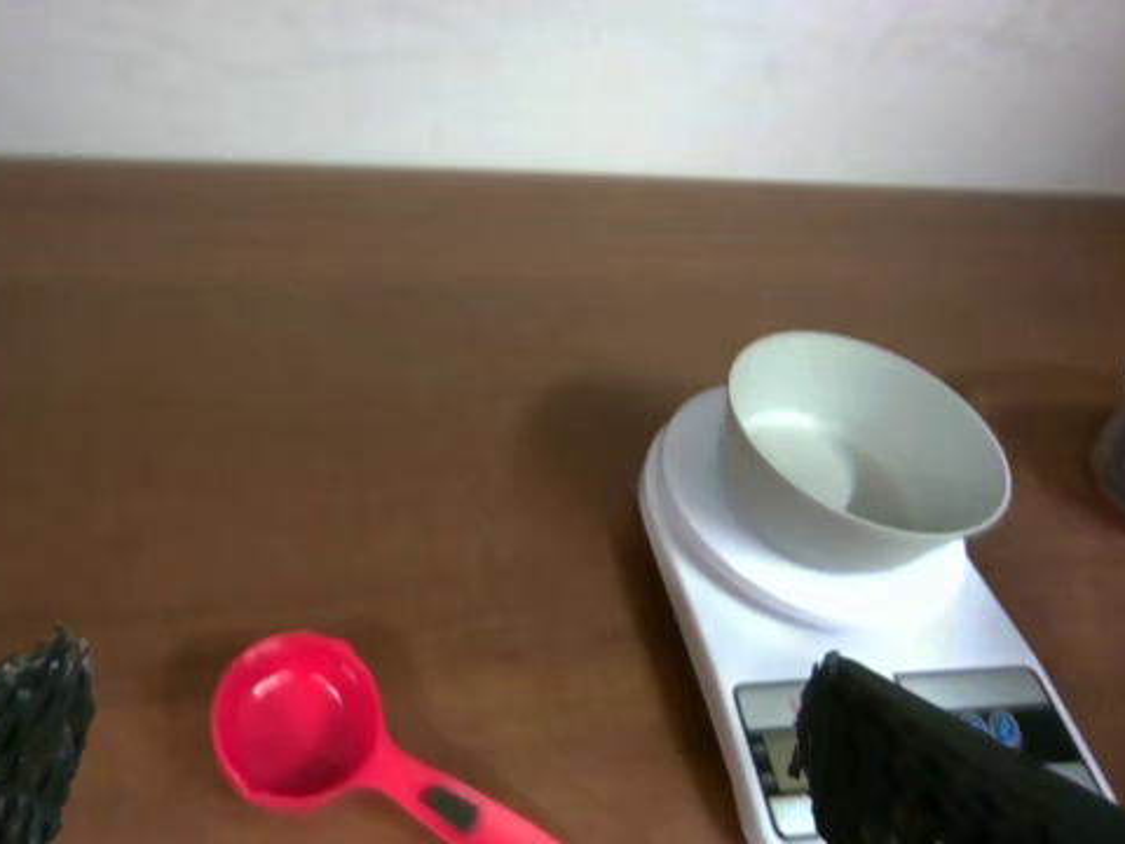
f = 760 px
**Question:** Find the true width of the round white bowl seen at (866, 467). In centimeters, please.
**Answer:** Roughly 11.9 centimeters.

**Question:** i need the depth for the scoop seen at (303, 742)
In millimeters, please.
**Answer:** 278 millimeters.

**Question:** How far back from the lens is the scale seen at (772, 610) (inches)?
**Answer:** Somewhere near 12.7 inches.

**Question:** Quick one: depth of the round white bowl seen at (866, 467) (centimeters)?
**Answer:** 36.9 centimeters from the camera.

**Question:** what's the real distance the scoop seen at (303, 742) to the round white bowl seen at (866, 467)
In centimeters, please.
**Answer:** It's about 28.7 centimeters.

